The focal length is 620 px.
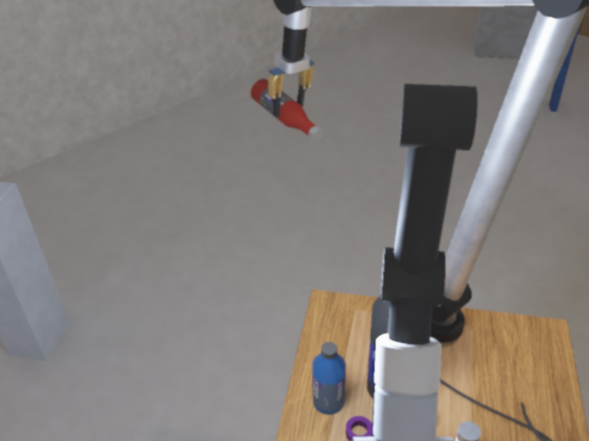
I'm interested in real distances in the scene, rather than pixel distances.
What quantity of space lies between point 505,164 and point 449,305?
37.7 cm

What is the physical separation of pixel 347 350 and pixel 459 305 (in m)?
0.258

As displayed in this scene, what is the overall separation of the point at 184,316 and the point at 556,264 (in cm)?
144.4

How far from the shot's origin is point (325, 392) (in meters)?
1.178

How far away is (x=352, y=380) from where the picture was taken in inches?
50.56

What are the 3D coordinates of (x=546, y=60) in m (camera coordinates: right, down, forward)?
(0.359, -0.229, 0.880)

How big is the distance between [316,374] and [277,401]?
872mm

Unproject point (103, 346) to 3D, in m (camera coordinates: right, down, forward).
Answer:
(-0.673, 0.443, 2.172)

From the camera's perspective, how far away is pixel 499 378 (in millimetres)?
1278

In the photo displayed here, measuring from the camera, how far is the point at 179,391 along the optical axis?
201.8 cm

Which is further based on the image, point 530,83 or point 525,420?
point 525,420

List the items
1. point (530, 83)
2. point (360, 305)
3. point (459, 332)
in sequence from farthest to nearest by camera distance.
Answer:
point (360, 305) > point (459, 332) > point (530, 83)

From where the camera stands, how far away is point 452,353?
1330mm

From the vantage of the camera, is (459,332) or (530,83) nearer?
(530,83)

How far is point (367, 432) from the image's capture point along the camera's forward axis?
117.1cm

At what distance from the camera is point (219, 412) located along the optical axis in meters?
1.953

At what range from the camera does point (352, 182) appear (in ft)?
9.454
